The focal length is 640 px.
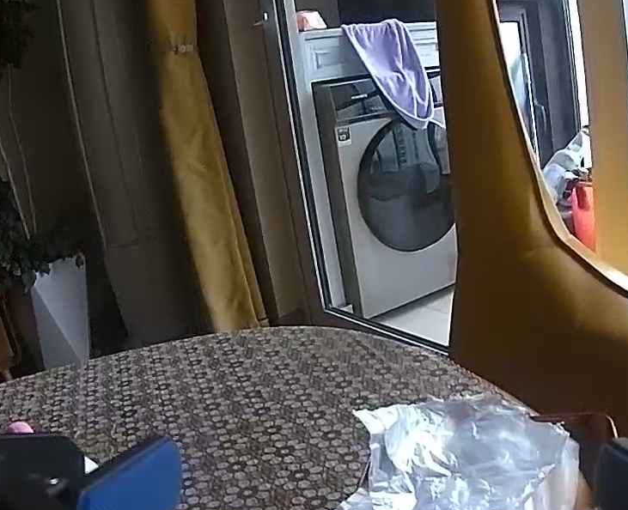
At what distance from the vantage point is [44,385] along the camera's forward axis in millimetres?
819

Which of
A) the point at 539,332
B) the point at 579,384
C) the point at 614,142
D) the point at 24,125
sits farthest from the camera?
the point at 24,125

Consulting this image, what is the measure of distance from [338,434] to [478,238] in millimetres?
482

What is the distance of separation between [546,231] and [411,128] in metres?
1.25

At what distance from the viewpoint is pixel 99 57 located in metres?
1.78

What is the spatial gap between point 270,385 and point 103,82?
55.16 inches

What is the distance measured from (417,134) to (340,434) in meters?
1.66

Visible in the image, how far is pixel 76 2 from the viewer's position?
1749 mm

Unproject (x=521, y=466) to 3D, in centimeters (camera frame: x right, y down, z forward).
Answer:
(12.6, 13.0, 36.3)

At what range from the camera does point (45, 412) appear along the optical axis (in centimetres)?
74.0

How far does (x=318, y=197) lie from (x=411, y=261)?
0.45m

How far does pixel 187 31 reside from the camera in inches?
68.98

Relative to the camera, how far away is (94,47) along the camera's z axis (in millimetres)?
1774

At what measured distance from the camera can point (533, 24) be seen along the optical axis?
8.317 ft

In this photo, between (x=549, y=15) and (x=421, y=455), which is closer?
(x=421, y=455)

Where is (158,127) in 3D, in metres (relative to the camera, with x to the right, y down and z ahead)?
(-0.470, -0.382, 1.860)

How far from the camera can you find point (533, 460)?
0.36 m

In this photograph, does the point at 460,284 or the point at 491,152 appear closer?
the point at 491,152

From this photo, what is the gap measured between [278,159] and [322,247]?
0.30 meters

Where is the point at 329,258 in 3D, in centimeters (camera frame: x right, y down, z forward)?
(4.7, 1.2, 196.6)

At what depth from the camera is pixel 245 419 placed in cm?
64.7

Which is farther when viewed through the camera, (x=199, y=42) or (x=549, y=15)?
(x=549, y=15)

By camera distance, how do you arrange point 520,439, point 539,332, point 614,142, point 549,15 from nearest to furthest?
point 520,439 < point 539,332 < point 614,142 < point 549,15
